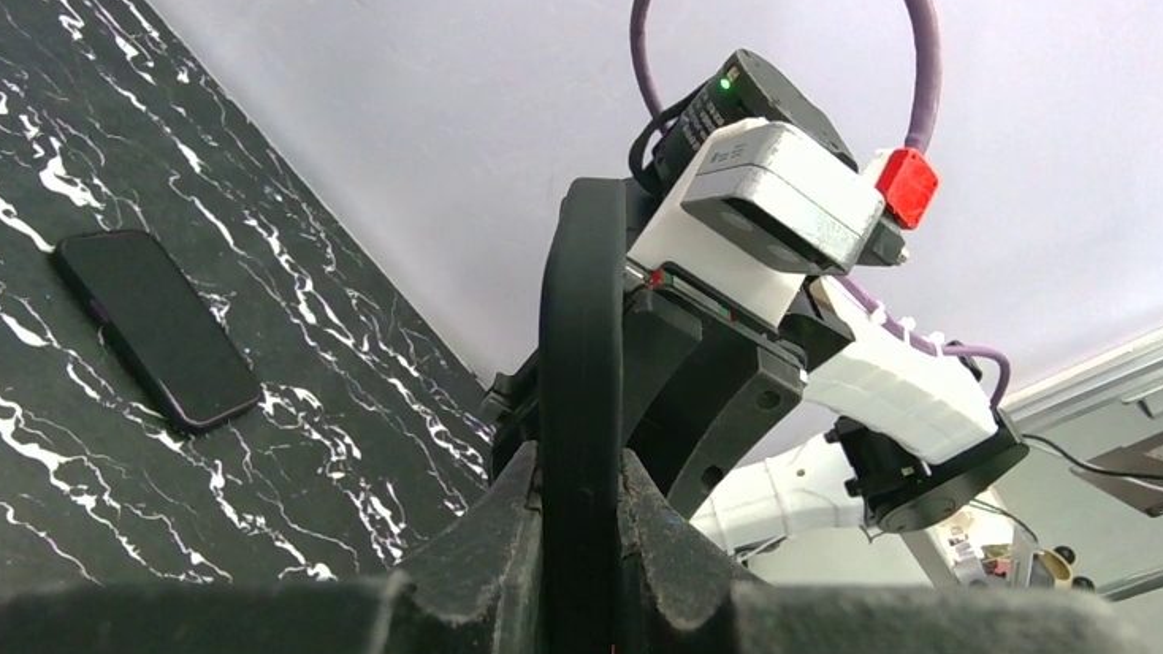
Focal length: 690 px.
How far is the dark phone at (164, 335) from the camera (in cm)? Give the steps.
Real size: about 15.3 cm
Endpoints: (91, 232), (225, 421)
Size in the image = sqrt((225 - 91)^2 + (421 - 232)^2) = 232 px
Depth = focal length * real size / size in the image = 690 * 15.3 / 232 = 45.5 cm
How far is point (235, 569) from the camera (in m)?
0.436
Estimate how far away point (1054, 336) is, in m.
0.724
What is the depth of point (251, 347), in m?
0.536
